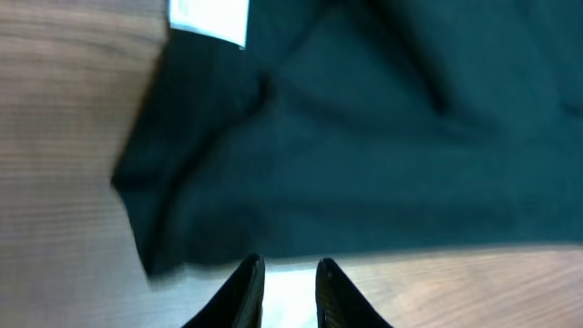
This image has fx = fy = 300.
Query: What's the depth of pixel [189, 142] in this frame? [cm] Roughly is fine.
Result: Depth: 14 cm.
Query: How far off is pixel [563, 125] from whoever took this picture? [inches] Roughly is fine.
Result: Roughly 8 in.
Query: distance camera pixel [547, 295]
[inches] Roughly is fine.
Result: I'd say 10 in.
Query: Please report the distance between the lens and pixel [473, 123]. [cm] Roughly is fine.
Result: Pixel [473, 123] sits about 19 cm away.
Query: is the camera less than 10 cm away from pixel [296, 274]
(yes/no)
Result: No
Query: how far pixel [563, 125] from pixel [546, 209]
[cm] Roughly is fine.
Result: Around 7 cm, point to point.
